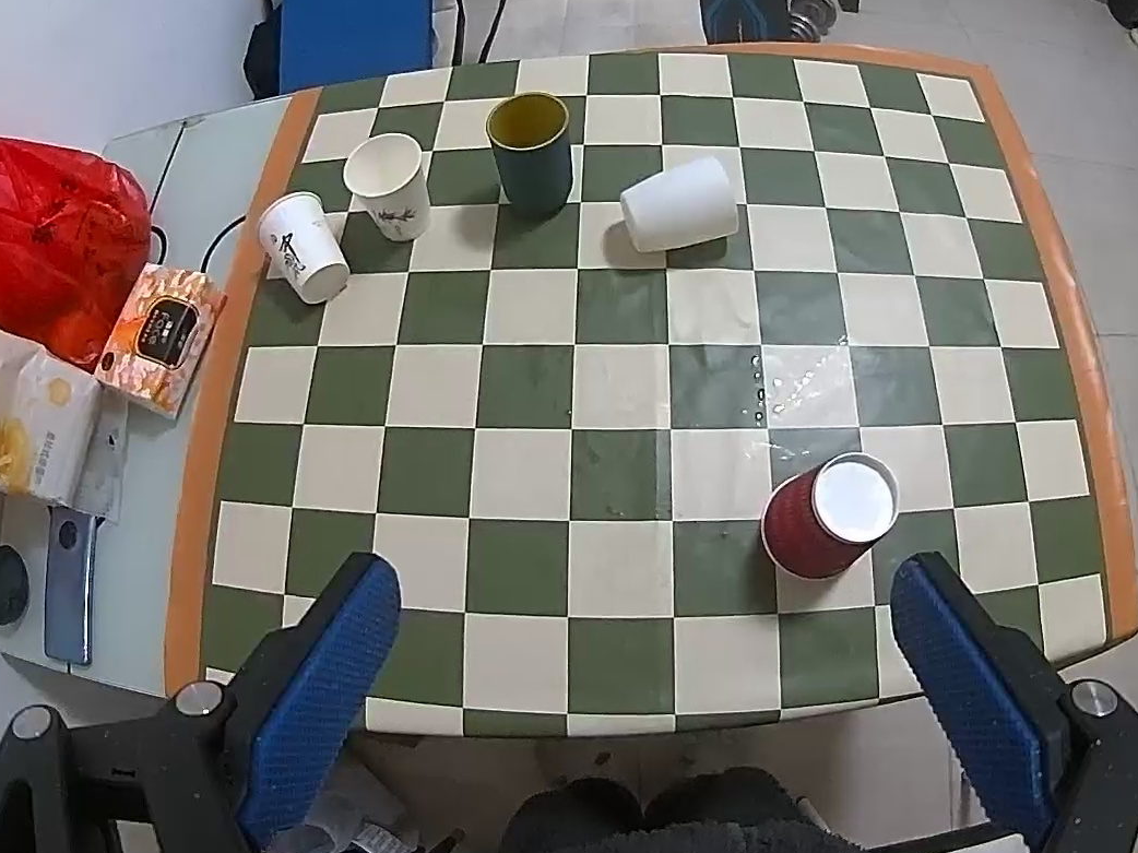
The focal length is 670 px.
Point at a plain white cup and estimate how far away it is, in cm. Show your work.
Location: (678, 204)
Endpoints: (620, 220), (736, 191)
Apparent size = √((736 - 620)² + (220 - 191)²) = 120 px
Real size ≈ 10.2 cm
Distance from the camera = focal length · real size / apparent size = 670 · 10.2 / 120 = 56.9 cm
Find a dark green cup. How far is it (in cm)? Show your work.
Location: (531, 155)
Endpoints: (496, 166), (571, 147)
Apparent size = √((571 - 496)² + (166 - 147)²) = 77 px
Real size ≈ 6.7 cm
Distance from the camera = focal length · real size / apparent size = 670 · 6.7 / 77 = 58.3 cm
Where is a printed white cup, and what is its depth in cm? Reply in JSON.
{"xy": [301, 248], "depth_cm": 54.2}
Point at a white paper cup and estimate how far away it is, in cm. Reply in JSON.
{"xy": [389, 188], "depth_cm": 53.8}
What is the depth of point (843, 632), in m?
0.480
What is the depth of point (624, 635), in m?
0.479
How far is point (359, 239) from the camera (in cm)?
61.4
